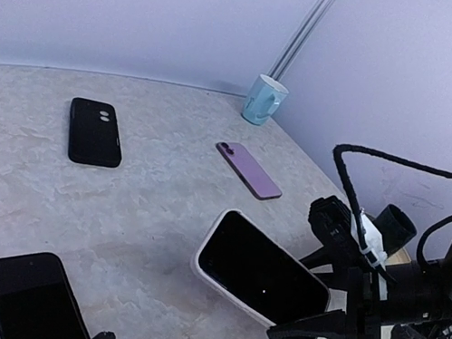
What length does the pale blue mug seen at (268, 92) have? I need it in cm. About 12.1 centimeters
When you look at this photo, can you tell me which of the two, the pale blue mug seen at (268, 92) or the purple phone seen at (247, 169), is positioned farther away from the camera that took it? The pale blue mug
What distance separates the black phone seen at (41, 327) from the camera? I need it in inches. About 8.1 inches
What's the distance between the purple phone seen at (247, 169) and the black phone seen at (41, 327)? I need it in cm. About 44.8 centimeters
